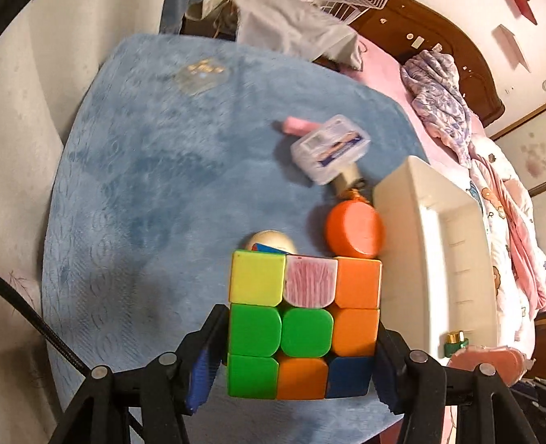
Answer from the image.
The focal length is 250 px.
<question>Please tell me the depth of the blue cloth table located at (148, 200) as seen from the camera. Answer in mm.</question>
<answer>235 mm.</answer>
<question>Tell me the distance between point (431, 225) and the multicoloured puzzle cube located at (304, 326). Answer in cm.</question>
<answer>44.1 cm.</answer>
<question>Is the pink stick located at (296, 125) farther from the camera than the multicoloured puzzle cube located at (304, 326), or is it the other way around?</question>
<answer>The pink stick.</answer>
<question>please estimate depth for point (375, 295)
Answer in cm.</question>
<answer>7.9 cm.</answer>
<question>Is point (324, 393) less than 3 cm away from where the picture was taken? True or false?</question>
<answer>False.</answer>
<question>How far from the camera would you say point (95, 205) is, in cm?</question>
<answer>21.0 cm.</answer>
